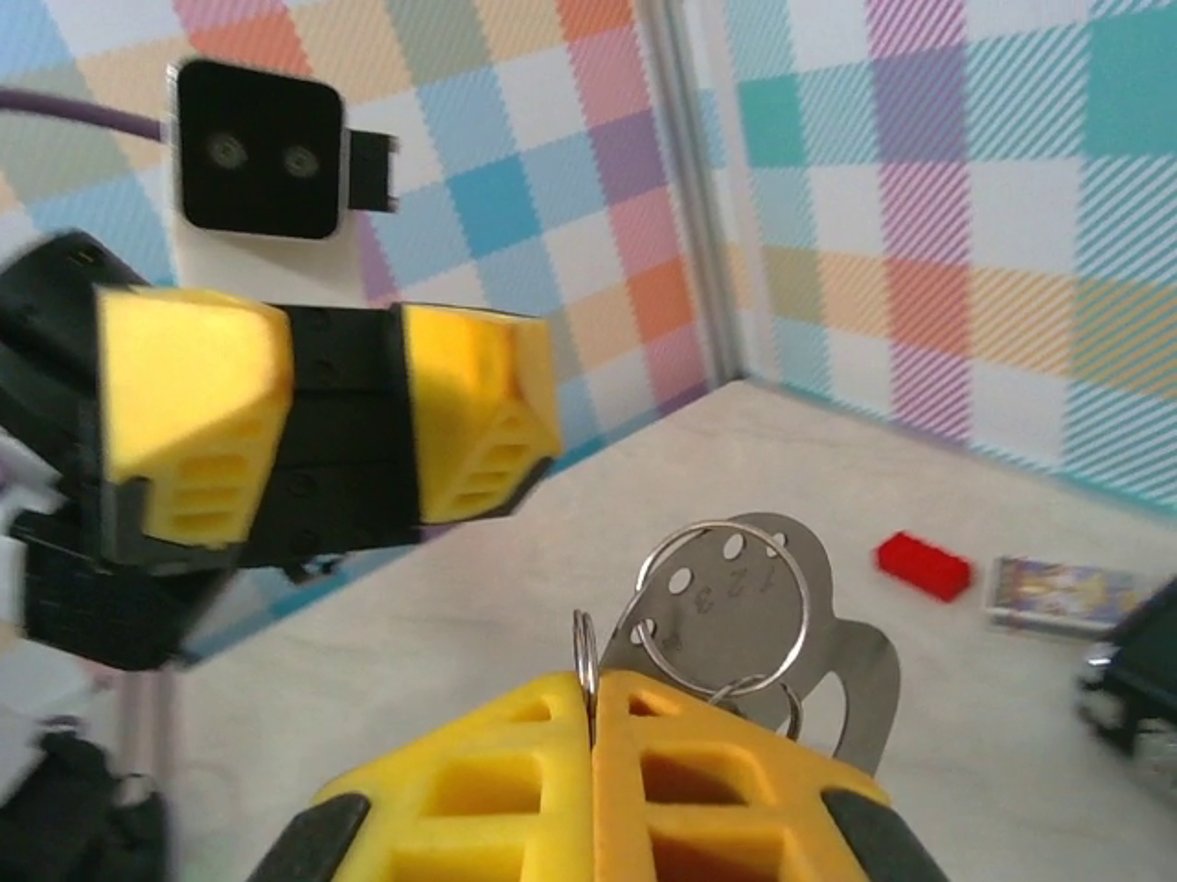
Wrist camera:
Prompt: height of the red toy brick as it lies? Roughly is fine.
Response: About 2 centimeters

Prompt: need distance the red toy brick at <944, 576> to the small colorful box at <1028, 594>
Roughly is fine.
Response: About 5 centimeters

